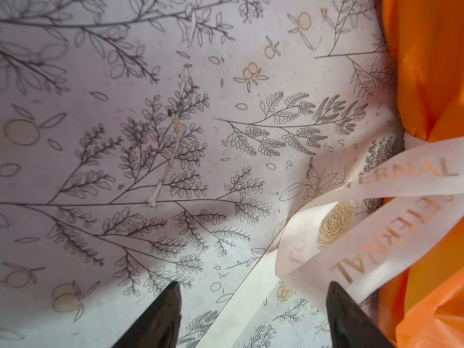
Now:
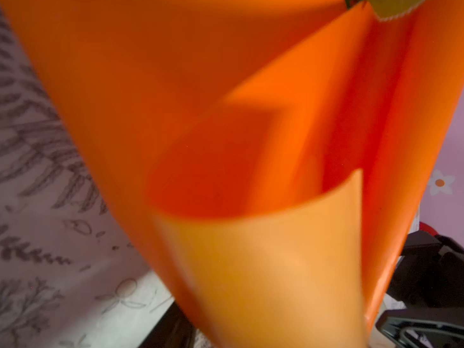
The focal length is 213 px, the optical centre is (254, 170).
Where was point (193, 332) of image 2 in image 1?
on the gripper
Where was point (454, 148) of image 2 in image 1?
out of view
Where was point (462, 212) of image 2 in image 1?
out of view
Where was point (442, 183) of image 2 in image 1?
out of view
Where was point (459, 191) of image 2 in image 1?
out of view
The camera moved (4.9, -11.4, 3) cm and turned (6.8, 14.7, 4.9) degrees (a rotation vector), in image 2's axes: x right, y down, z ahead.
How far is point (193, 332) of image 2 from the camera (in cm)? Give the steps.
Match in image 1: it moves with the camera, so can't triangulate
Depth by eye ≈ 8.0 cm
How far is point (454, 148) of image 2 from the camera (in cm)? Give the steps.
Match in image 1: out of view, so can't triangulate
Depth by eye ≈ 52.2 cm
